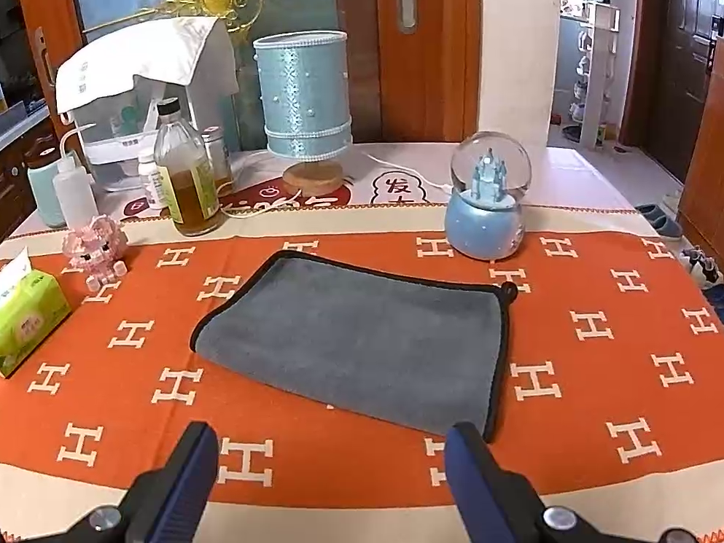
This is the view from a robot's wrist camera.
Which of the blue snow globe at pixel (x=488, y=165) or the grey towel at pixel (x=411, y=352) would be the wrong answer to 'which is bigger in real life?' -> The blue snow globe
If a robot planned a grasp for the blue snow globe at pixel (x=488, y=165) assuming it was the size of the grey towel at pixel (x=411, y=352), would it underestimate or overestimate the object's width? -> Overestimate
